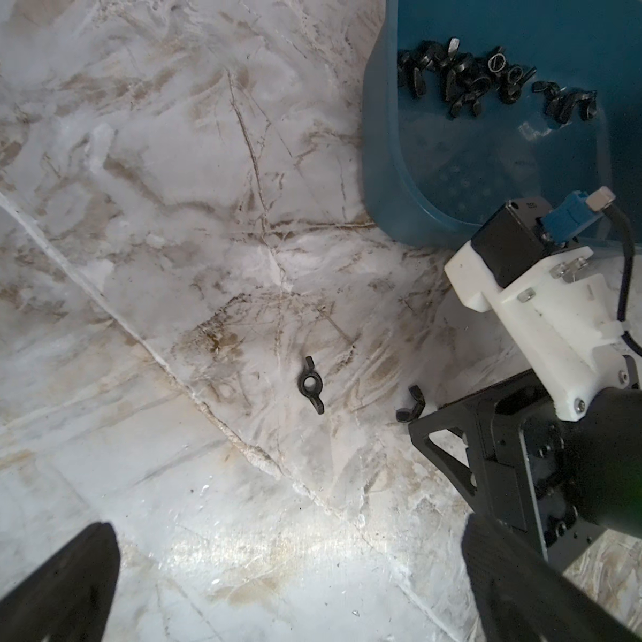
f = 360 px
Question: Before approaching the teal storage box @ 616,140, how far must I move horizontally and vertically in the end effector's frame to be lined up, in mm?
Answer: It's 265 millimeters right and 88 millimeters up.

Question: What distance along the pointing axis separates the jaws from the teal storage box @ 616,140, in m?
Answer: 0.266 meters forward.

